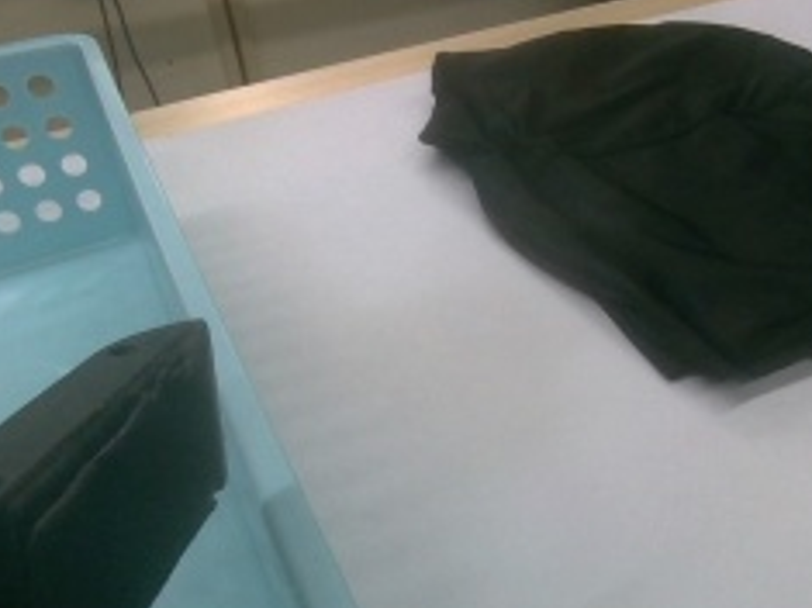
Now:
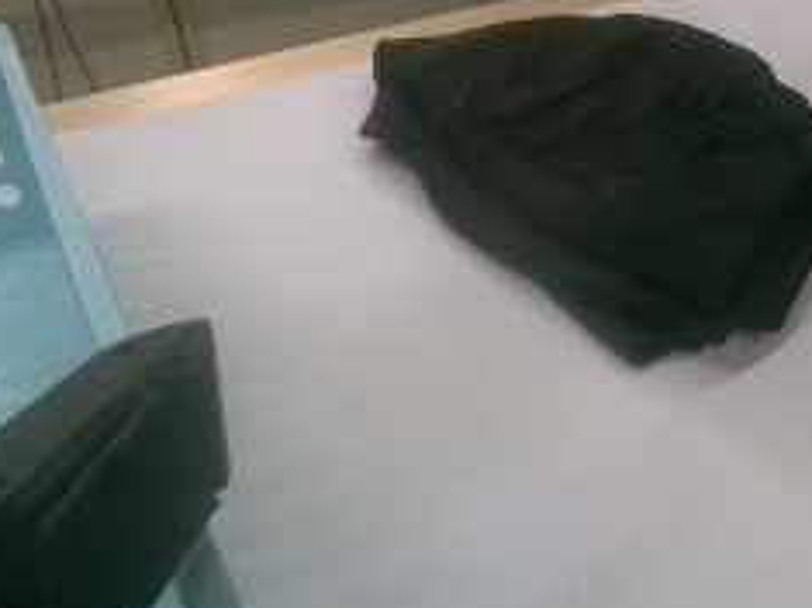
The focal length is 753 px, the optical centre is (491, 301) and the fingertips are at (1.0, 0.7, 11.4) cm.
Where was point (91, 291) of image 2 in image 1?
[189, 288]
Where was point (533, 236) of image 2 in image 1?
[589, 241]
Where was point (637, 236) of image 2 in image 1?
[692, 240]
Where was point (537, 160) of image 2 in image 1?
[593, 167]
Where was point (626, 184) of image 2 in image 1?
[682, 188]
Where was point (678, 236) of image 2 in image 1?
[734, 240]
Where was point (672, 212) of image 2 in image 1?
[728, 215]
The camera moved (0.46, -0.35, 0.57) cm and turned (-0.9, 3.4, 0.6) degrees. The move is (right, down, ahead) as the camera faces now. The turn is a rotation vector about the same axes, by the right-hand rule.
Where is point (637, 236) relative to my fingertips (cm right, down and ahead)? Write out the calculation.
Same point in image 1: (692, 240)
Lens distortion: small
Without the rotation = (692, 240) rotated by (0.9, -3.4, -0.6) degrees = (644, 227)
Shift in y = 227 - 236 = -9 px, too small to triangulate
Depth by eye ≈ 26.2 cm
Right of the camera = (x - centre x) * depth / focal length = (637 - 491) * 26.2 / 753 = 5.1 cm
Down from the camera = (y - centre y) * depth / focal length = (236 - 301) * 26.2 / 753 = -2.3 cm
From the fingertips = (right, down, depth) - fingertips = (5.1, -2.3, 26.2) - (1.0, 0.7, 11.4) = (4.1, -3.0, 14.8) cm
Between the fingers? no
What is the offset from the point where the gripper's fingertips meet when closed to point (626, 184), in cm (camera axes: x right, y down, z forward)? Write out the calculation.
Same point in image 1: (682, 188)
Lens distortion: small
Without the rotation = (682, 188) rotated by (0.9, -3.4, -0.6) degrees = (634, 176)
Shift in x = 634 - 626 = 8 px, too small to triangulate
Depth by eye ≈ 28.5 cm
Right of the camera = (x - centre x) * depth / focal length = (626 - 491) * 28.5 / 753 = 5.1 cm
Down from the camera = (y - centre y) * depth / focal length = (184 - 301) * 28.5 / 753 = -4.4 cm
From the fingertips = (right, down, depth) - fingertips = (5.1, -4.4, 28.5) - (1.0, 0.7, 11.4) = (4.1, -5.1, 17.1) cm
Between the fingers? no
